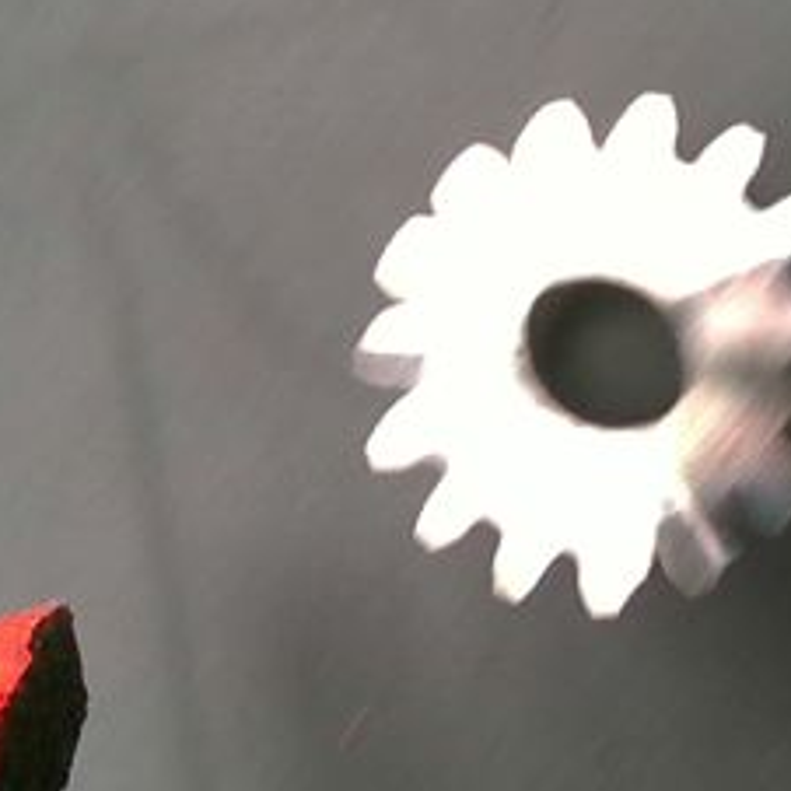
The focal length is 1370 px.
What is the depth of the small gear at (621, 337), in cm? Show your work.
Actual size ≈ 4.2 cm
Endpoints: (420, 539), (752, 208)
Apparent size = √((752 - 420)² + (539 - 208)²) = 469 px
Depth = focal length × actual size / apparent size = 1370 × 4.2 / 469 = 12.3 cm
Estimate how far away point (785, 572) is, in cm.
14.2
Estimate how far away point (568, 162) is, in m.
0.121
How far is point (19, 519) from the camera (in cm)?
15.6
